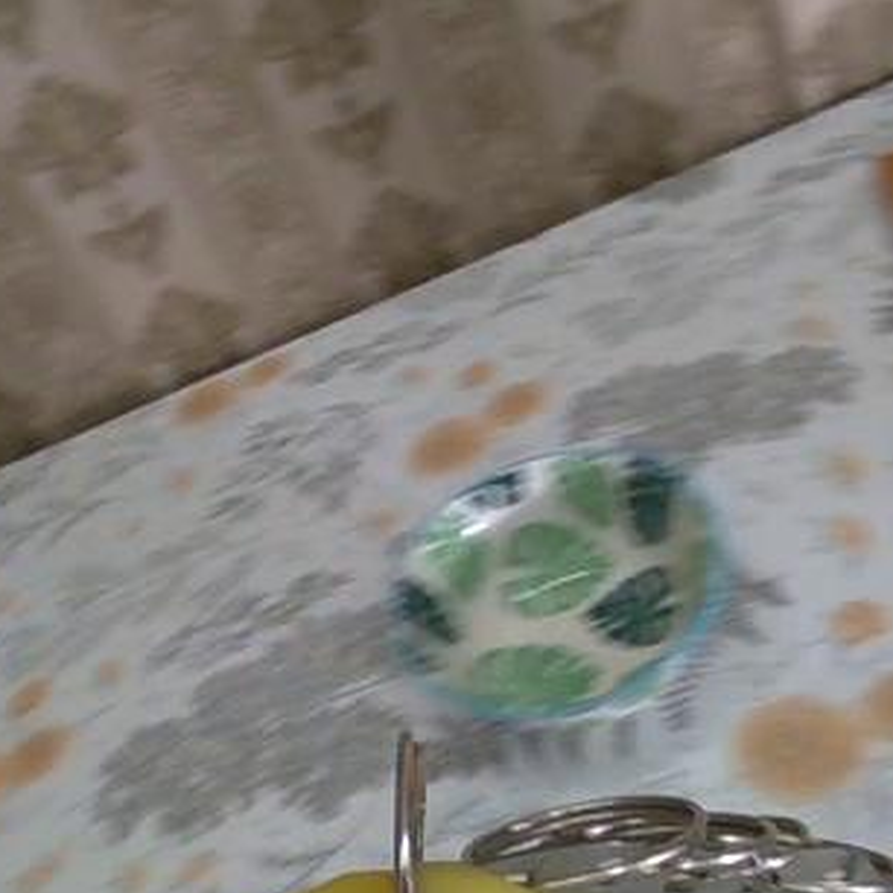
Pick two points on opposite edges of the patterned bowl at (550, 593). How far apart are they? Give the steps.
Physical span ≈ 12.0 cm
Opposite edges: (395, 614), (725, 556)
Apparent span = √((725 - 395)² + (614 - 556)²) = 335 px
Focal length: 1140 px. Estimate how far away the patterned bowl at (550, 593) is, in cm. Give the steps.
Distance = focal length · physical span / apparent span = 1140 · 12.0 / 335 = 40.8 cm
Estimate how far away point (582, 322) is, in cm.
59.5
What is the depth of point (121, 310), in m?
0.68
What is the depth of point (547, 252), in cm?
65.6
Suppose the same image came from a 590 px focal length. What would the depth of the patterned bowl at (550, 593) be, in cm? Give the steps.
Distance = focal length · physical span / apparent span = 590 · 12.0 / 335 = 21.1 cm
